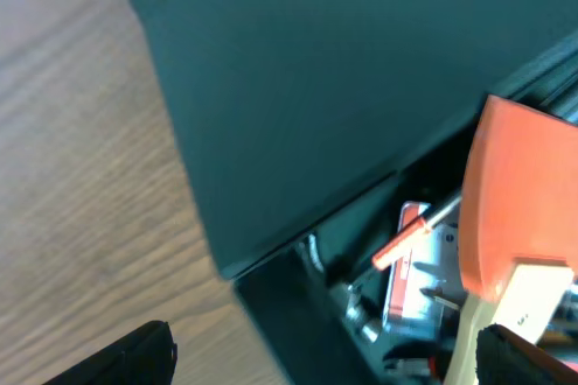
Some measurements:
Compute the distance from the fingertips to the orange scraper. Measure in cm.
10.5 cm

